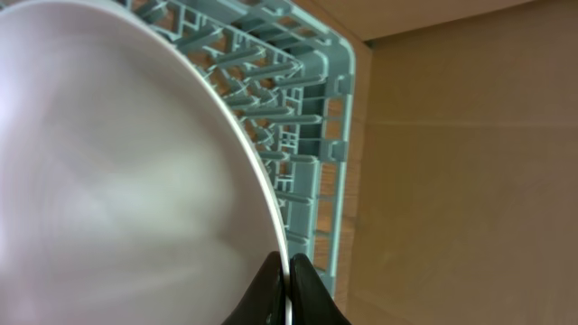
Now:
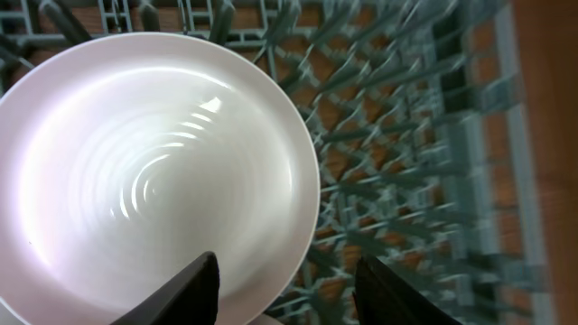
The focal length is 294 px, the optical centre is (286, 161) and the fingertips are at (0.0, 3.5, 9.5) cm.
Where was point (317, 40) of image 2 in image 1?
[220, 63]
